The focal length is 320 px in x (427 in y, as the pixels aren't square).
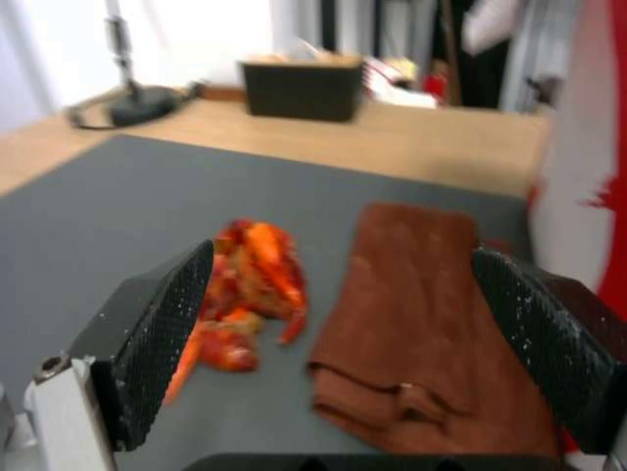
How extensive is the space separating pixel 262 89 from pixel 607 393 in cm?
64.1

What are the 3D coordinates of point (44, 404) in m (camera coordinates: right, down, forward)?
(-0.054, 0.024, 0.062)

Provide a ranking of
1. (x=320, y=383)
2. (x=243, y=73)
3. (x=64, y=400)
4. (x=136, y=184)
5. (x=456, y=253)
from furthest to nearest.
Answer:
(x=243, y=73)
(x=136, y=184)
(x=456, y=253)
(x=320, y=383)
(x=64, y=400)

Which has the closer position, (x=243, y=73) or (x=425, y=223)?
(x=425, y=223)

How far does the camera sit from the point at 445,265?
28.6cm

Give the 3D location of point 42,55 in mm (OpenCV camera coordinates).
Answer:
(-888, -449, 1018)

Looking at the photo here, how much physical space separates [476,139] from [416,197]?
19.5cm

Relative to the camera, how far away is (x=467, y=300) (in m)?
0.26

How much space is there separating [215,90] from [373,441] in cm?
72.5

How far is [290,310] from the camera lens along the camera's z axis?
0.912 ft

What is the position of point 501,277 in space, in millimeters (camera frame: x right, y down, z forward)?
(63, 10, 107)

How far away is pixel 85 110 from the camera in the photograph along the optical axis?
2.570ft

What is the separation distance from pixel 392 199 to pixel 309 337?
201 mm

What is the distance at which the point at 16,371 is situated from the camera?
26.4 centimetres

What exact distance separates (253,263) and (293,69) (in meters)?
0.39

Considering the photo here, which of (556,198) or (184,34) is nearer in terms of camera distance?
(556,198)

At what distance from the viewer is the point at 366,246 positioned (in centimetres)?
31.6

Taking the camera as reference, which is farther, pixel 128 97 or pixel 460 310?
pixel 128 97

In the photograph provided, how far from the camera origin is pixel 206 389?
243mm

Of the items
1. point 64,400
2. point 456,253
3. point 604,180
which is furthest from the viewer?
point 456,253

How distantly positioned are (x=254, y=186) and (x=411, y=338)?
0.973 ft

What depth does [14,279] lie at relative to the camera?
35.0 cm

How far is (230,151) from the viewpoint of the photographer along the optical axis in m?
0.55
